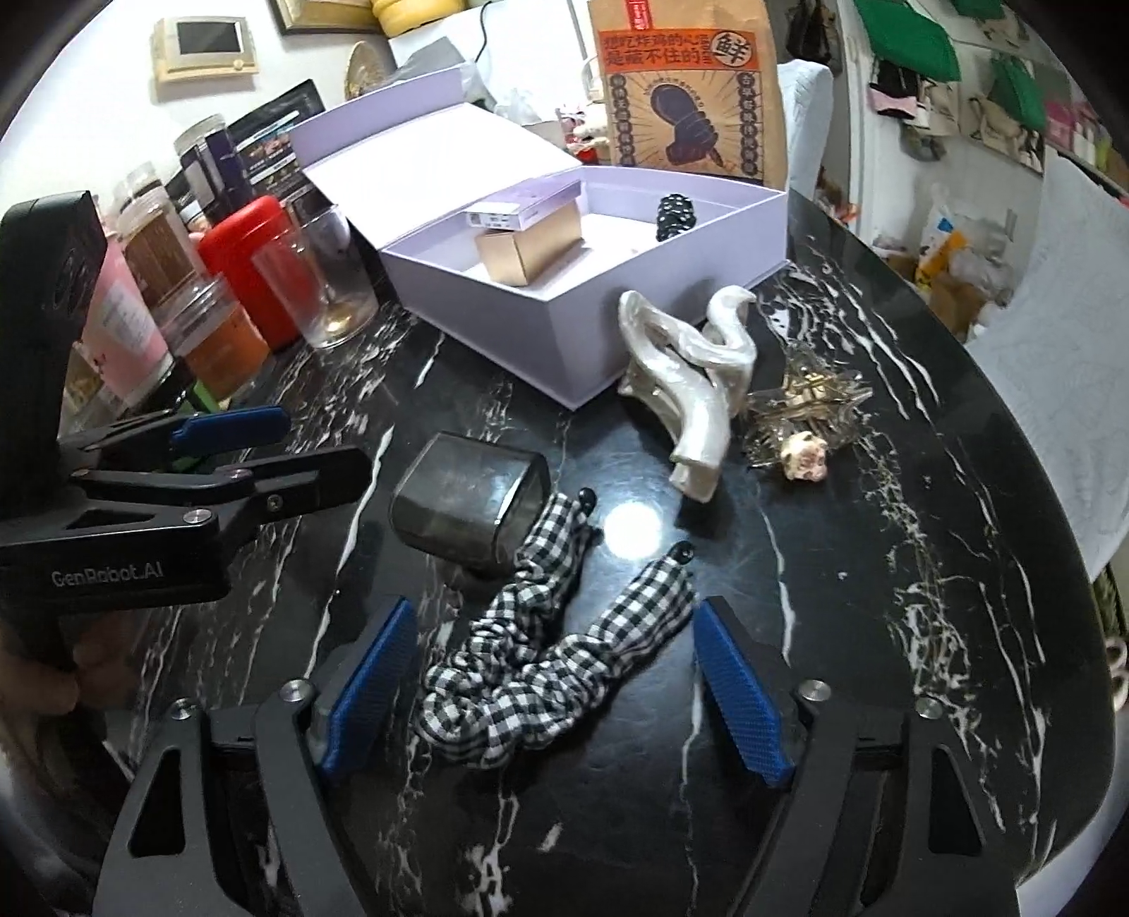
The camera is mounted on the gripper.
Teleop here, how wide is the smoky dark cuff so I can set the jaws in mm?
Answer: 49 mm.
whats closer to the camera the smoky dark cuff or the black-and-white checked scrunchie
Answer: The black-and-white checked scrunchie.
